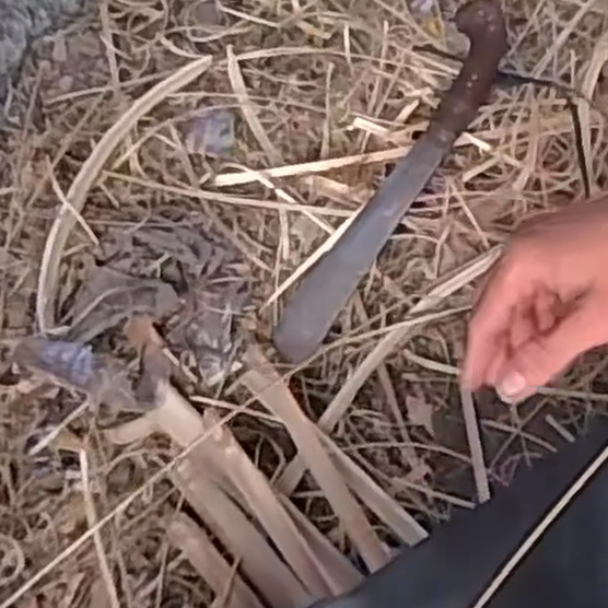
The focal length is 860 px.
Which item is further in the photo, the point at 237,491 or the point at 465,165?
the point at 465,165

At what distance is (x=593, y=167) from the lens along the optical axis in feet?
2.74

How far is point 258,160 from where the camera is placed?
2.912ft

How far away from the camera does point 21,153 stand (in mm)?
899

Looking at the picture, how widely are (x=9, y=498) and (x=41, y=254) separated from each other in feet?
0.74

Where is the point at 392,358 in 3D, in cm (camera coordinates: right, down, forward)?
(8.7, 4.9, 83.1)

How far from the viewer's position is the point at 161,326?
855 mm

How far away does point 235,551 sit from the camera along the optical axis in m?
0.75

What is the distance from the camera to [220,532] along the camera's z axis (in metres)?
0.75

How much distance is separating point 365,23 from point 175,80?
217 mm

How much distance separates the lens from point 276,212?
856 millimetres

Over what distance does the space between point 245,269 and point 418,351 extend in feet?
0.61

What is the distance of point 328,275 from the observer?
847mm

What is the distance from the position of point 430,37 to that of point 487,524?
581 millimetres

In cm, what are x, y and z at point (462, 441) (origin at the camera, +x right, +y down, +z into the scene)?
(14.7, 12.2, 79.9)

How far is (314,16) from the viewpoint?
0.94 meters

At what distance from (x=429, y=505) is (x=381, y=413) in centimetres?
9.5

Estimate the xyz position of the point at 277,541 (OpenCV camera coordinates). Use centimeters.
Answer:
(-1.8, 18.9, 74.2)

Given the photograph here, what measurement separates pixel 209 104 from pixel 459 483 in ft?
1.49
